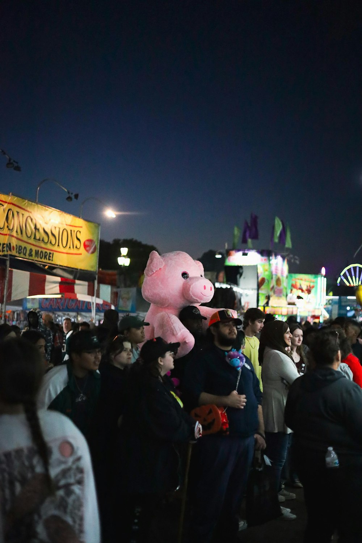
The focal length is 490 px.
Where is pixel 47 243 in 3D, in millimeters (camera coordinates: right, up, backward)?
(-2843, 589, -10500)

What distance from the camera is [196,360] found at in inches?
166

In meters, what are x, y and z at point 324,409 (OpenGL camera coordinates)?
(0.96, -0.92, -3.30)

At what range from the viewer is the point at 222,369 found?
418 cm

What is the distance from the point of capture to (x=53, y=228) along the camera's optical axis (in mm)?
10711

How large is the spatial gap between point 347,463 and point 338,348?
760 millimetres

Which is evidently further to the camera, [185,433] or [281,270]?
[281,270]

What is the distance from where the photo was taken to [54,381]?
139 inches

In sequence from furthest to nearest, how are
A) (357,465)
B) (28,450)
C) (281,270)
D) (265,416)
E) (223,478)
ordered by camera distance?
(281,270) → (265,416) → (223,478) → (357,465) → (28,450)

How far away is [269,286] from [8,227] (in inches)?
1543

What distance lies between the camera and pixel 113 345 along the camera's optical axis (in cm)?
441

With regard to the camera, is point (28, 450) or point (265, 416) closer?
point (28, 450)

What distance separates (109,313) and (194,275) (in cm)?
165

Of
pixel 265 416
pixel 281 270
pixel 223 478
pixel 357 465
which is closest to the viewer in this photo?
pixel 357 465

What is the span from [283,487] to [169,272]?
2.99 m

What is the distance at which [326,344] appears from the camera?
3.48m

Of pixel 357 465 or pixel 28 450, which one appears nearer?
pixel 28 450

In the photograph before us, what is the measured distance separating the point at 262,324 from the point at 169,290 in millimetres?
1254

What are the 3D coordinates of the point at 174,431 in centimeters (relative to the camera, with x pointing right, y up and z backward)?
(-5, -113, -350)

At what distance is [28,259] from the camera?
9930 mm

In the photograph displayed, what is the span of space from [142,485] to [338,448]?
1.37 metres

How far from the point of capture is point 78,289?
24.2 m

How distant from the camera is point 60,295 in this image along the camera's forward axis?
49.5 ft
